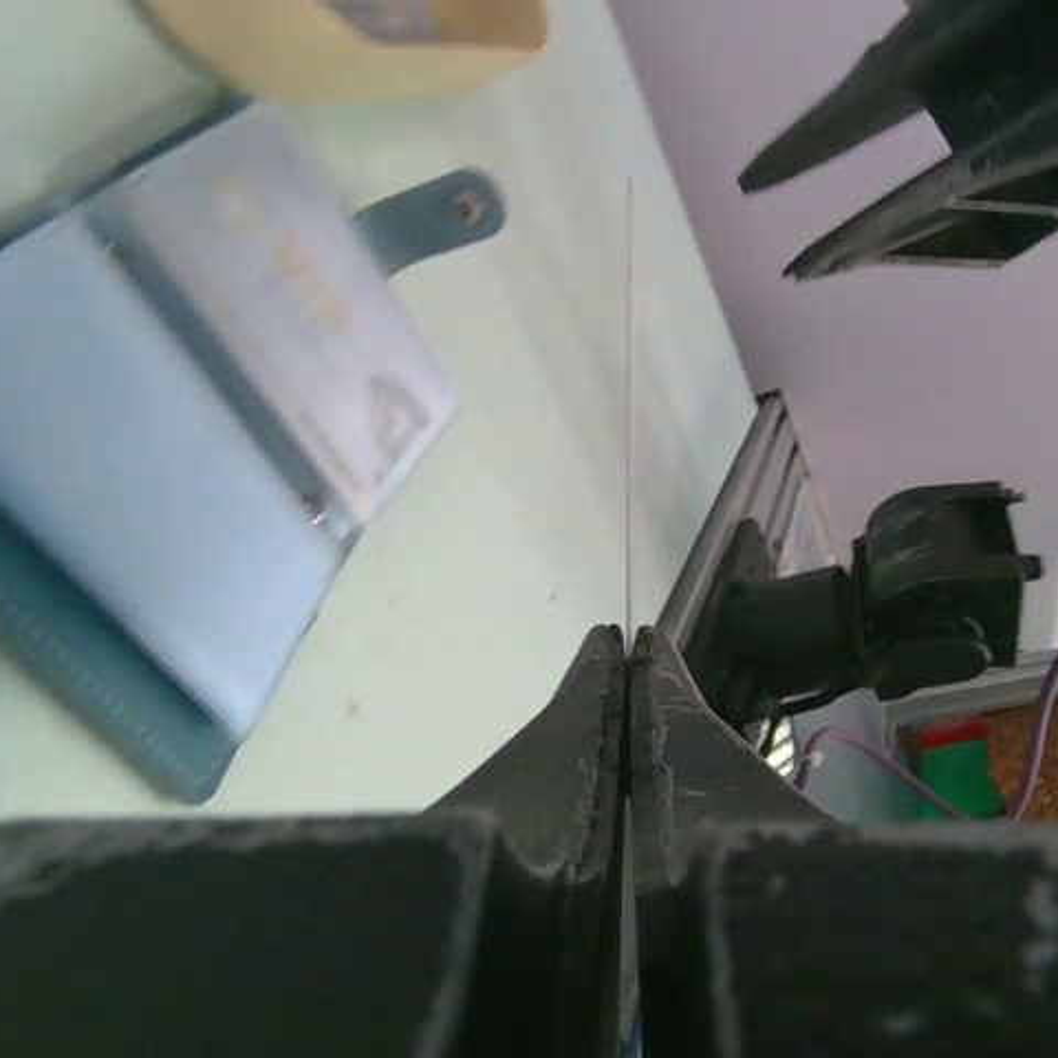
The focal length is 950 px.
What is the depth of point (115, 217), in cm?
19.8
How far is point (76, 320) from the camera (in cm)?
18.2
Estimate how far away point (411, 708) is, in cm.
26.2
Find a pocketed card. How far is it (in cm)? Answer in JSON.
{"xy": [228, 225], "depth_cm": 22.0}
